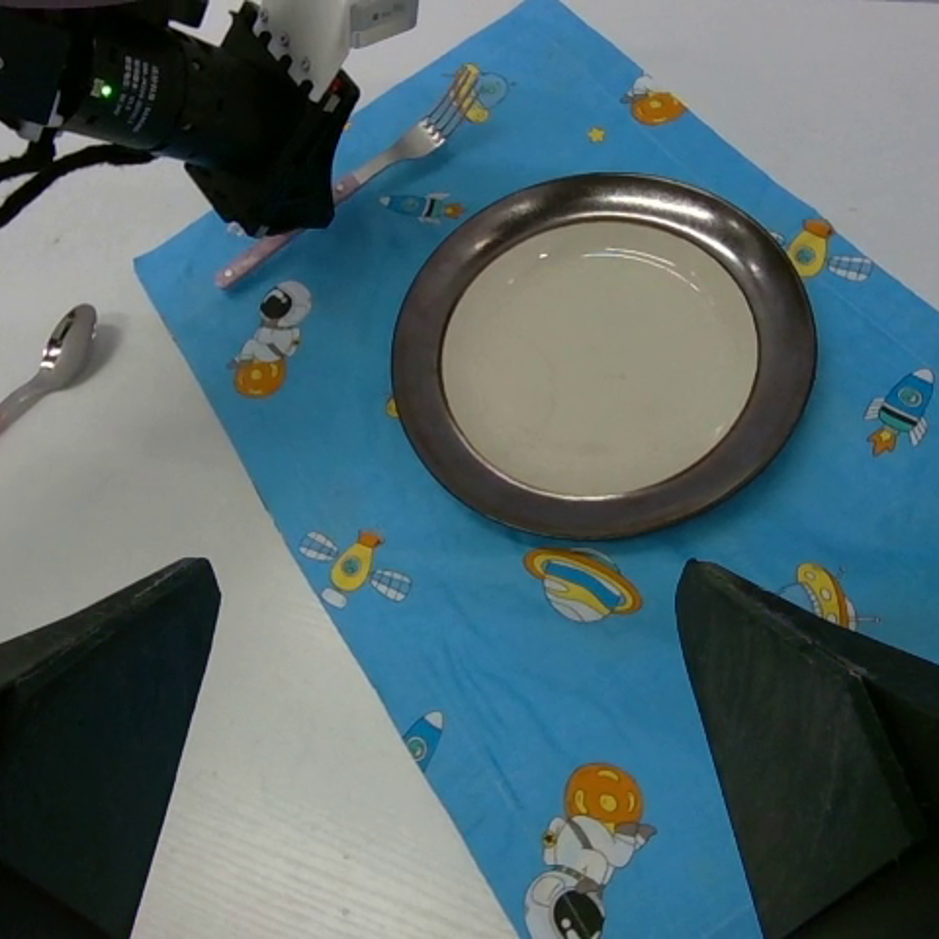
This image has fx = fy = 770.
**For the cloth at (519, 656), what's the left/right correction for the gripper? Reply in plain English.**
The left-right offset of the cloth with respect to the end effector is 1.5 in right.

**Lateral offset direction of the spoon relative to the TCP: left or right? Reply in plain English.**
Relative to my fingers, the spoon is on my left.

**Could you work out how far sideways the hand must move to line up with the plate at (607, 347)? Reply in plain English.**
To line the gripper up with the plate, it needs to move 3.6 in right.

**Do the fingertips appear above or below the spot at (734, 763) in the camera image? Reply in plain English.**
In the camera image, the fingertips are above the spot at (734, 763).

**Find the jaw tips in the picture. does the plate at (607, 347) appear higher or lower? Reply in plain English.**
In the picture, the plate at (607, 347) appears higher than the jaw tips.

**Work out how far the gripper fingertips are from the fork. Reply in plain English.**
The distance separating the fork from the fingertips is 17.6 in.

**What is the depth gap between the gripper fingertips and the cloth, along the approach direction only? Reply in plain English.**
The forward distance from the fingertips along the tool axis to the cloth is 4.0 in.

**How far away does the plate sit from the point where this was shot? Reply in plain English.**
From where the picture was taken, the plate is about 16.9 in away.

